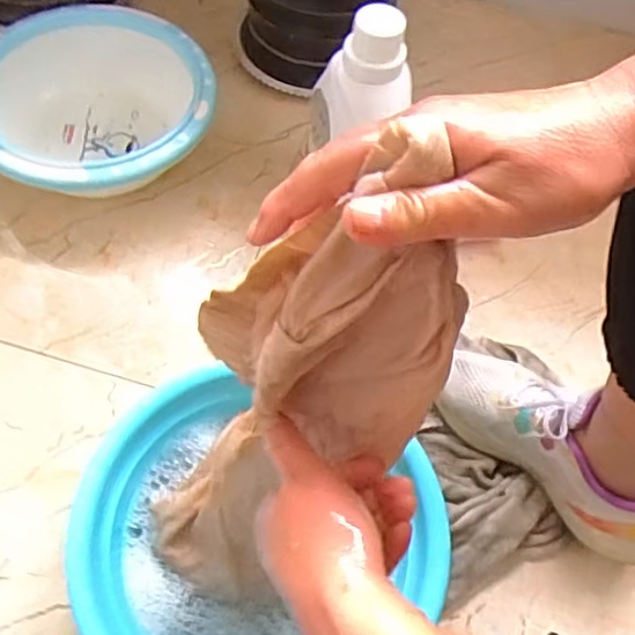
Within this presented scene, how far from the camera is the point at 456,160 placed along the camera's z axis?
10.01 inches

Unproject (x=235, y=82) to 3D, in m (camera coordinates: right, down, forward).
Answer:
(-0.117, -0.334, 0.945)

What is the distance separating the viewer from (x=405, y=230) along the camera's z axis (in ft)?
0.826

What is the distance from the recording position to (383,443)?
0.374 metres

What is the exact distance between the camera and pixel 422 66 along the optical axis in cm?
101.4

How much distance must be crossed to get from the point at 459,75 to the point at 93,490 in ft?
2.648

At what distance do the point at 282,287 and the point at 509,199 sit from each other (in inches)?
6.14

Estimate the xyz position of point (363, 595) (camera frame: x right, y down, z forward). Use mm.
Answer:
(19, 115, 276)

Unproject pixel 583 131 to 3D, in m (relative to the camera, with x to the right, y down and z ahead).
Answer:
(0.098, -0.069, 0.249)

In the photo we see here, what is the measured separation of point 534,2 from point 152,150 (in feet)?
2.378

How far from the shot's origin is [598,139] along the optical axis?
0.248 meters

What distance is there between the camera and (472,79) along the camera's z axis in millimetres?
1022

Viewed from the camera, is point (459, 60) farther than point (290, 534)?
Yes

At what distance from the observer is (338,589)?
27.8cm

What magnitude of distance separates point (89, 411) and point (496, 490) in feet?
1.391

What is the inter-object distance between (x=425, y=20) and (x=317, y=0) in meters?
0.299

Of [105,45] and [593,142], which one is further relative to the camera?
[105,45]

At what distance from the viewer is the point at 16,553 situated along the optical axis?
24.53 inches

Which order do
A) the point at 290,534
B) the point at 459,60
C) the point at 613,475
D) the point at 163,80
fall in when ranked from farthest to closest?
the point at 459,60 > the point at 163,80 > the point at 613,475 > the point at 290,534

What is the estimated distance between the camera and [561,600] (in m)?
0.635

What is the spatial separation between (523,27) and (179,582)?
37.33 inches

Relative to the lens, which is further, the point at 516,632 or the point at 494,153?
the point at 516,632

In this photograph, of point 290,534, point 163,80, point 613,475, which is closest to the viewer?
point 290,534
